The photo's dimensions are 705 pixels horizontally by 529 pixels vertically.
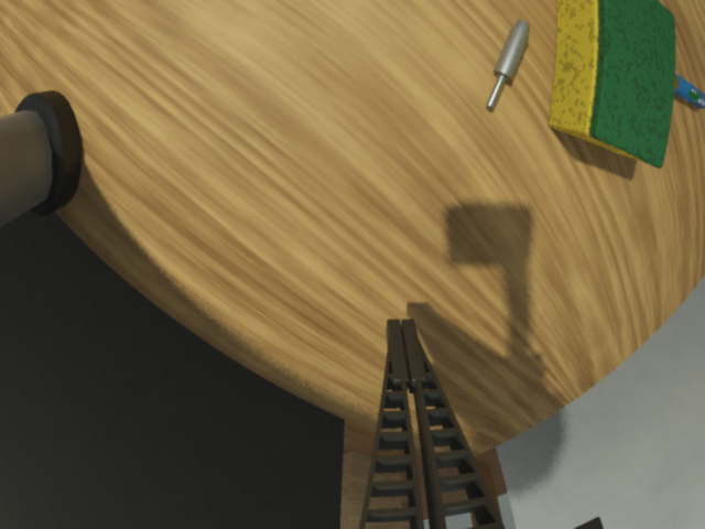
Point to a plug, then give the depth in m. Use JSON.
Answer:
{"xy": [509, 57], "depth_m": 0.096}

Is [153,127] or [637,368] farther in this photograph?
[637,368]

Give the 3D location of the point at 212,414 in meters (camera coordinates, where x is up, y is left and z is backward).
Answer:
(-0.234, 0.219, -0.381)

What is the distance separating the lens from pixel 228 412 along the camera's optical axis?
1.328 ft

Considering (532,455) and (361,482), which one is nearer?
(532,455)

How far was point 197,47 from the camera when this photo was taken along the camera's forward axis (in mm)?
103

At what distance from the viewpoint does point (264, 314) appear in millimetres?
181

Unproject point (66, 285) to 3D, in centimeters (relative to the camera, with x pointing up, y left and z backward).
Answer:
(-3.4, 44.9, -30.5)

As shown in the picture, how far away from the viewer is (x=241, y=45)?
0.104m

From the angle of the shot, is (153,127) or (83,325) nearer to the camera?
(153,127)

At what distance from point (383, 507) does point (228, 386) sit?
1977 millimetres

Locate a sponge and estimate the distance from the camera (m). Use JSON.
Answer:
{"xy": [603, 82], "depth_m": 0.072}

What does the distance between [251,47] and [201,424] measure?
1.508 feet

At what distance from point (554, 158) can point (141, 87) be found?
8.97 inches

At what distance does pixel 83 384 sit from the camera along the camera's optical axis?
0.826 ft

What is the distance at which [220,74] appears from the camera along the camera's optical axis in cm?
11.1

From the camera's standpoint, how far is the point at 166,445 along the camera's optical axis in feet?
0.960

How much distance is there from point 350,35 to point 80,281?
1.677 ft

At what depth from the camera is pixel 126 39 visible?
93 millimetres
